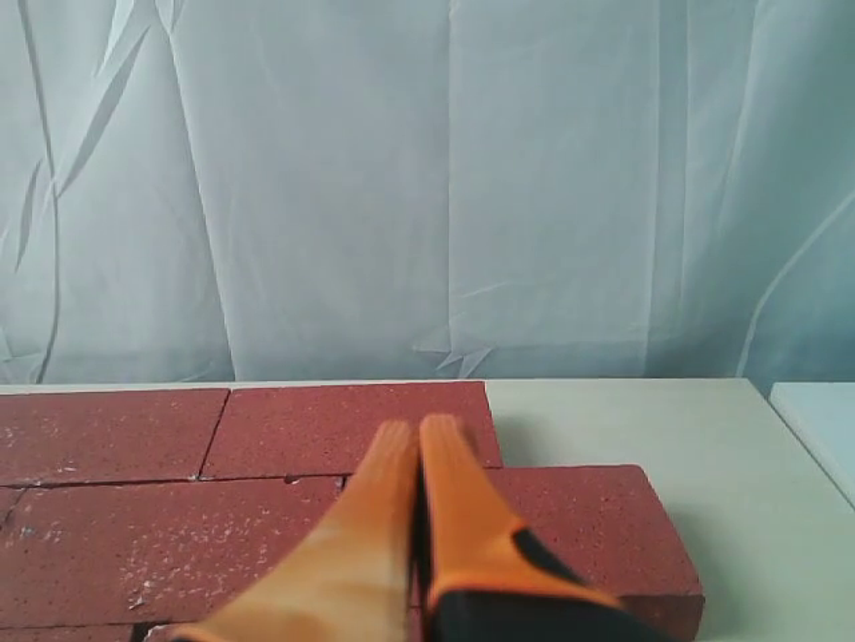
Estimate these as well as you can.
### Measure how far the bricks near (269, 468) is from the gripper's fingertips. A rough figure will do.
17 inches

